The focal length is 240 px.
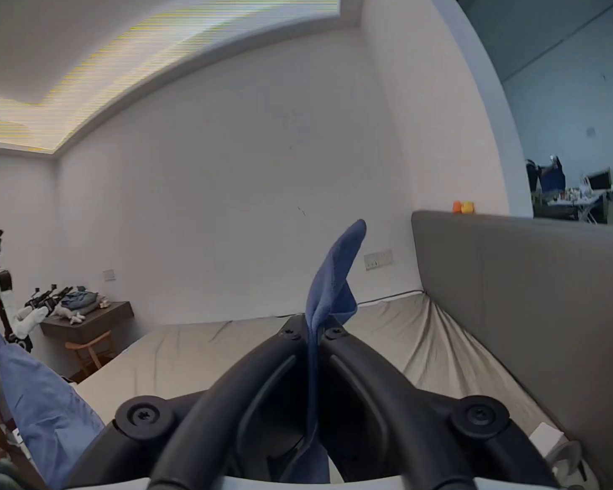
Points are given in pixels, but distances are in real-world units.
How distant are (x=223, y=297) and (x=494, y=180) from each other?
160.1 cm

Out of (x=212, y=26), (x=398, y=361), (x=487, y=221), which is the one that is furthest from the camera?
(x=212, y=26)

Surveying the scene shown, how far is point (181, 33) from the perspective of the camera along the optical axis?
114.0cm

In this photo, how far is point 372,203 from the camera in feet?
4.483

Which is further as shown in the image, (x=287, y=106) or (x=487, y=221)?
(x=287, y=106)

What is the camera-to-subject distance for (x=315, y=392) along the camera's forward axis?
0.090 metres

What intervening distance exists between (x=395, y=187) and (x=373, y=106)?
0.534m

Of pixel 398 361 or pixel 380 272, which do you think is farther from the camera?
pixel 380 272

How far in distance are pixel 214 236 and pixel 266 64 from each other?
1221mm

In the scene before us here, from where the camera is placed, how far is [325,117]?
1.312 metres

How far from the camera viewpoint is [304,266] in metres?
1.460

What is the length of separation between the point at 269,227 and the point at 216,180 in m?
0.468

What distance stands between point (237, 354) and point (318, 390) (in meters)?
1.216

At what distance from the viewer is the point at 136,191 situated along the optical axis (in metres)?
1.492

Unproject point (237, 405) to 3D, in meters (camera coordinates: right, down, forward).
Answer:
(-0.019, 0.045, 0.055)

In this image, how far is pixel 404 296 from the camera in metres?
1.369

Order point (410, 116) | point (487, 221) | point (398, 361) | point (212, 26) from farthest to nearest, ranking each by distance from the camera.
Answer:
point (212, 26) → point (410, 116) → point (398, 361) → point (487, 221)

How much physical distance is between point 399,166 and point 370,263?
61.9cm

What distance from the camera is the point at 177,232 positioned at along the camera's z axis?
1504 mm

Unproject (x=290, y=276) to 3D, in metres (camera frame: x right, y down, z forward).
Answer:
(-0.102, 0.194, 1.478)

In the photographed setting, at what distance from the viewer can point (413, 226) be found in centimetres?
129.8

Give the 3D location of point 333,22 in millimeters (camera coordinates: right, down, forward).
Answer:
(180, -1477, 1112)

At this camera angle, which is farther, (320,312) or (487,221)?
(487,221)
